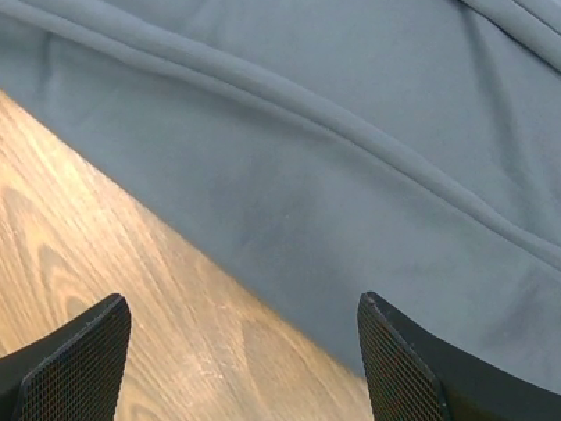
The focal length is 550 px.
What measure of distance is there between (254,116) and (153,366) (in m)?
0.129

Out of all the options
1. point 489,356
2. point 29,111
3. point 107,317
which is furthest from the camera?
point 29,111

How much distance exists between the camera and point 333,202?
25.5 cm

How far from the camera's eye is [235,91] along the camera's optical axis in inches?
10.29

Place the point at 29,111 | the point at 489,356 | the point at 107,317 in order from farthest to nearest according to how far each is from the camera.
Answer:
1. the point at 29,111
2. the point at 489,356
3. the point at 107,317

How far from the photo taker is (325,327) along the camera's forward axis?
252 mm

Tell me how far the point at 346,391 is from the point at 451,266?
0.246 ft

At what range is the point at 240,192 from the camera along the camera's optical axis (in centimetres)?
25.8

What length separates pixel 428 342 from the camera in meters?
0.107

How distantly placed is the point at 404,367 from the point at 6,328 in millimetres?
230

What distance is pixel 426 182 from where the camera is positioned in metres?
0.252

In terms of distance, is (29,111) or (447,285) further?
(29,111)

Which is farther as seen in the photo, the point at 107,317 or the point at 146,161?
the point at 146,161

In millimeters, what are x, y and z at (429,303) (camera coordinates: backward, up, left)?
(-249, -43, -68)

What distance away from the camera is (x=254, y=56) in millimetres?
262

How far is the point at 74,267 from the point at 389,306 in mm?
182

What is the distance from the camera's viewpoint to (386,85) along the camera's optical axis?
0.843ft

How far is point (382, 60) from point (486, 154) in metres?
0.064

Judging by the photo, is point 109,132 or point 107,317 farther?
point 109,132

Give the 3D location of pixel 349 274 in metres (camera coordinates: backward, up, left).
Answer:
(-0.253, -0.030, -0.032)

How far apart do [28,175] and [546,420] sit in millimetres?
261

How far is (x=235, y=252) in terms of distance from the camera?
0.257 m

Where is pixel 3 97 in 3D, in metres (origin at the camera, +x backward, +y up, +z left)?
(-0.272, 0.057, 0.140)
